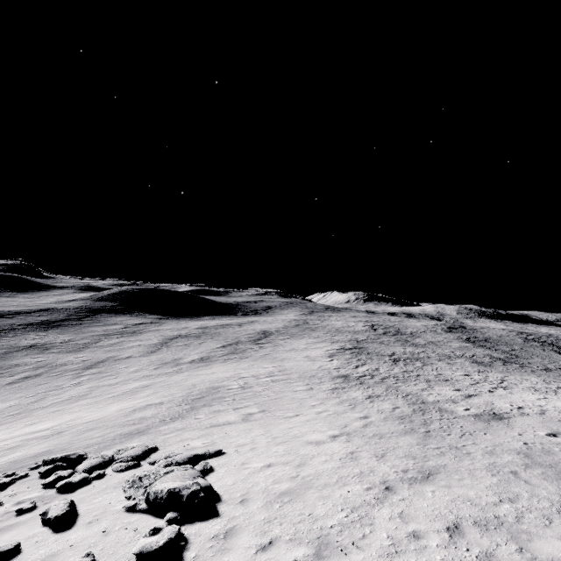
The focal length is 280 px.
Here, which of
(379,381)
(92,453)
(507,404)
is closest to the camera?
(92,453)

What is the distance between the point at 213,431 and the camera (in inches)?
586

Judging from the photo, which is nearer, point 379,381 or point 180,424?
point 180,424

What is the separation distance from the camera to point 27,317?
73688 millimetres

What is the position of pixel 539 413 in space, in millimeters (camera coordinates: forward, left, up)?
(16344, -15092, -7738)

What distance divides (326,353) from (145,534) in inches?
1505

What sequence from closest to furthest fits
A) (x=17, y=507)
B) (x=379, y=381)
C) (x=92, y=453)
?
(x=17, y=507) → (x=92, y=453) → (x=379, y=381)

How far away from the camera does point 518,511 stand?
269 inches

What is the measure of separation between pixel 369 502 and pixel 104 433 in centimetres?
1632

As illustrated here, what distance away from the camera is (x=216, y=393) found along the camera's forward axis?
79.8 feet

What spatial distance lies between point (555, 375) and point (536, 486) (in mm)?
38308

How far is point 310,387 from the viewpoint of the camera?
24094mm

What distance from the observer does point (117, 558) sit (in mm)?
6168

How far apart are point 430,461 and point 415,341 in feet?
172

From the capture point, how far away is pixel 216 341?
53.8 meters

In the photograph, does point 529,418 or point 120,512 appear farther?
point 529,418

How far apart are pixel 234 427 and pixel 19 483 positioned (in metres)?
8.95

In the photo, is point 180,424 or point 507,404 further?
point 507,404

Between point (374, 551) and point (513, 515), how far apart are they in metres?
3.75

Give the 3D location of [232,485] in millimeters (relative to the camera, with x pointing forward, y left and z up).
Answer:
(8945, 1523, -6527)

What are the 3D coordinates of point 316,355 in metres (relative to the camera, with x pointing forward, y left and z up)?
(41.59, -5.39, -11.11)

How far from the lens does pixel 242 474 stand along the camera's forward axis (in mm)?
9625

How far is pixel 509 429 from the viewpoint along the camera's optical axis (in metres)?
13.2
